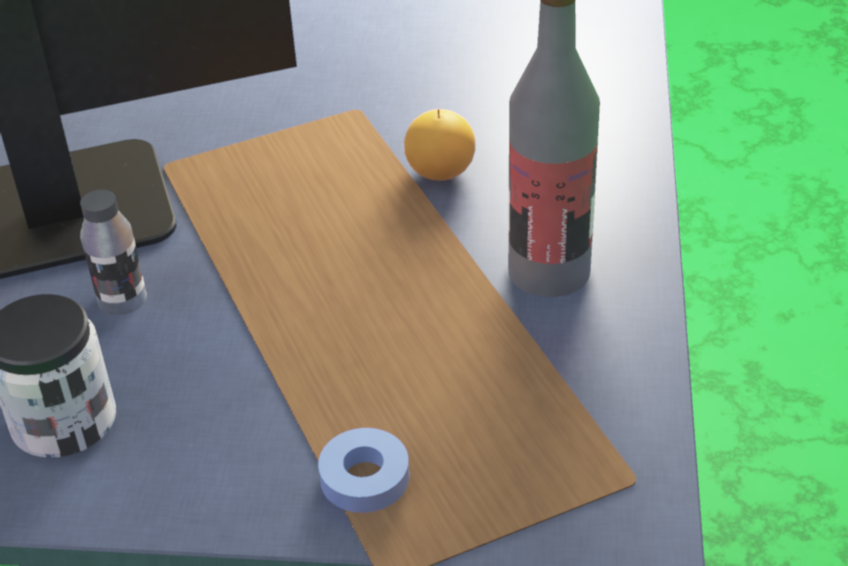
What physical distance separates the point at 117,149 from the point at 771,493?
1.013 meters

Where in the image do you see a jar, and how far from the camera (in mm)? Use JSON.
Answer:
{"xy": [52, 377], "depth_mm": 1068}

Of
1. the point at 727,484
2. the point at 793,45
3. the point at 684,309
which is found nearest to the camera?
the point at 684,309

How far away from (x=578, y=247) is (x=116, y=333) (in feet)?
1.368

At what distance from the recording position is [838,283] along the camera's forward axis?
2209 millimetres

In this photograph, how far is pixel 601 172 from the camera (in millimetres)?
1385

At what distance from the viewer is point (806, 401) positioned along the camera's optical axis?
2.022m

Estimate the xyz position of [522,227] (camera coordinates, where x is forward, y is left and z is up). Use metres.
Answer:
(1.211, -0.086, 0.048)

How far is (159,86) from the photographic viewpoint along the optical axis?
1.311 m

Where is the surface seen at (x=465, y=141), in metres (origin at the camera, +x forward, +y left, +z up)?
(1.345, -0.040, 0.137)

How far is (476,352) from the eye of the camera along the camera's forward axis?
1.199 m

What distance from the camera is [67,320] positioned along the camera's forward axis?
1.089m

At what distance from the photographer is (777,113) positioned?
100.76 inches

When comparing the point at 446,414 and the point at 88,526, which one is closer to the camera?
the point at 88,526

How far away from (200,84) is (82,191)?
0.552 ft

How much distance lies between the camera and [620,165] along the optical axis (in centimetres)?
139.2

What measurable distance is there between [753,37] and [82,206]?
1.878m

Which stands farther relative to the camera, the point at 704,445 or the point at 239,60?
the point at 704,445
